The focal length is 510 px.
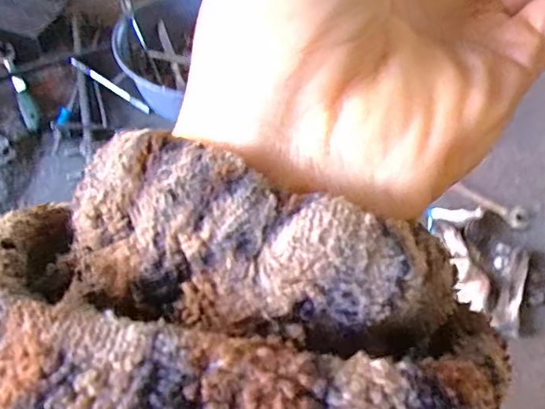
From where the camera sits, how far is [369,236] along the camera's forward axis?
0.284ft

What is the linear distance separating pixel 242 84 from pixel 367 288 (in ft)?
0.15

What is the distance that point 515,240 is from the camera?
0.90 metres

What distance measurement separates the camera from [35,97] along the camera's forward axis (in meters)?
1.00

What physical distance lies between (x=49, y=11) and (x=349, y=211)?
1176mm

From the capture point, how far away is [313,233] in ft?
0.28

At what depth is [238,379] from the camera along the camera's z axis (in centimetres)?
7.3

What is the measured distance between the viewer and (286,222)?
86mm

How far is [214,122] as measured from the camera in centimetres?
10.1

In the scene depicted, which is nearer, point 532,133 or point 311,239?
point 311,239

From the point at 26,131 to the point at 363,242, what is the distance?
0.97 meters

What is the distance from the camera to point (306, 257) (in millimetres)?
83

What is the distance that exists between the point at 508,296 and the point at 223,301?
83.6 centimetres

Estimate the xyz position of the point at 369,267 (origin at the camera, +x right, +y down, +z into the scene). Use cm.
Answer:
(1.6, 1.1, 8.6)

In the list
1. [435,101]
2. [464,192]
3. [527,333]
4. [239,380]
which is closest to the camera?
[239,380]

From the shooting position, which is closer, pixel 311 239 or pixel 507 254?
pixel 311 239

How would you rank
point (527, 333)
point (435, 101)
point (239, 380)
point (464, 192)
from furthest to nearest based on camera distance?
point (464, 192), point (527, 333), point (435, 101), point (239, 380)

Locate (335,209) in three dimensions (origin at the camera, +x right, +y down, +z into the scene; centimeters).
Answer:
(1.1, 0.1, 8.7)

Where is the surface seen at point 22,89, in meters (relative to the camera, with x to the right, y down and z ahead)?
(-0.482, -0.222, 0.989)

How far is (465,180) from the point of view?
990 millimetres

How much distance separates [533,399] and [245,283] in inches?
33.10
